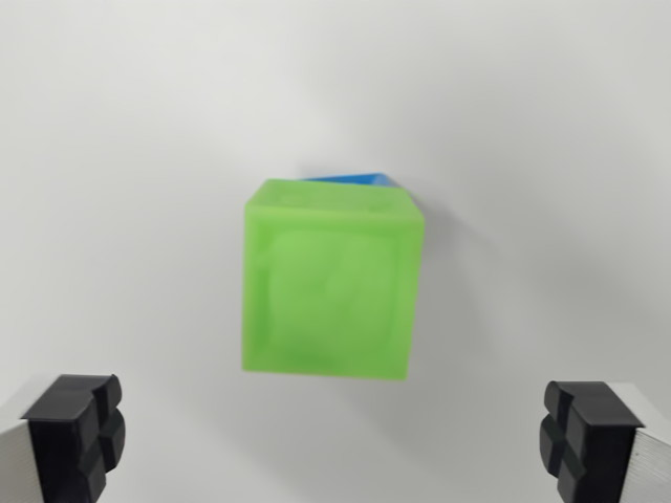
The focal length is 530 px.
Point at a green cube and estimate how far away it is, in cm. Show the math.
Location: (333, 248)
Opposite edges: (244, 273), (416, 284)
Apparent size = √((416 - 244)² + (284 - 273)²) = 172 px
Physical size ≈ 5.3 cm
Depth = focal length × physical size / apparent size = 530 × 5.3 / 172 = 16.3 cm
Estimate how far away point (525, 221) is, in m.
0.265
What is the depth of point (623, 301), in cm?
27.7
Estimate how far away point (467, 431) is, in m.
0.298
